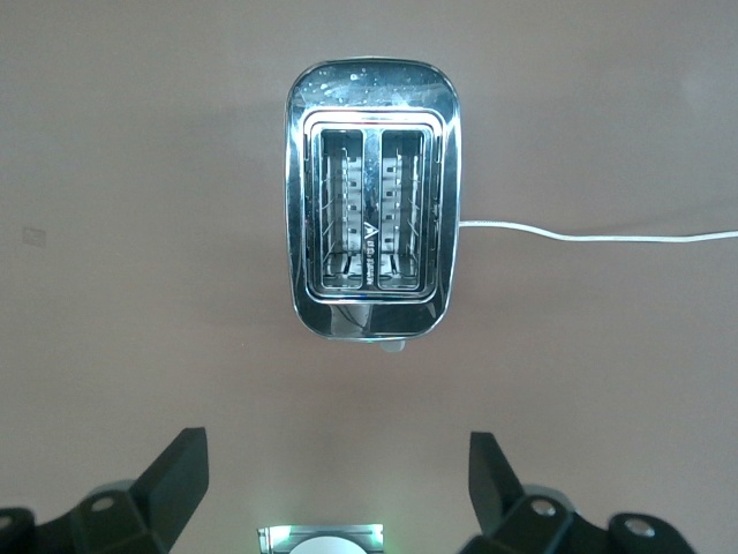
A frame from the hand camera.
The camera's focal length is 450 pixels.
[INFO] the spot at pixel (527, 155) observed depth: 0.557 m
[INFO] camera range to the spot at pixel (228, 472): 0.672 m
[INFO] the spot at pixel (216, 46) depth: 0.525 m
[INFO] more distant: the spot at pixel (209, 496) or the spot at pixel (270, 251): The spot at pixel (209, 496)
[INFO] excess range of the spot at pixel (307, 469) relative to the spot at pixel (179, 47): 0.145 m
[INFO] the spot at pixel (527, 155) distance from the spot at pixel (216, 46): 0.400 m
